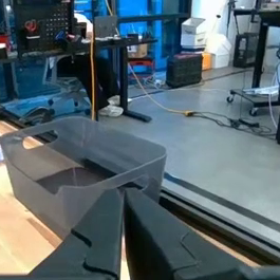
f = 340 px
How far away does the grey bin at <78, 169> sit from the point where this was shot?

0.51 m or so.

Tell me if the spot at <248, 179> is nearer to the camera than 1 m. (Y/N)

N

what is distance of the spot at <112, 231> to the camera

Depth: 0.07 m.

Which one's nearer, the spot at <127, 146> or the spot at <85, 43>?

Going with the spot at <127, 146>.

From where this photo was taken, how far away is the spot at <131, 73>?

I'd estimate 4.30 m.

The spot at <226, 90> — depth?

The depth is 4.55 m.

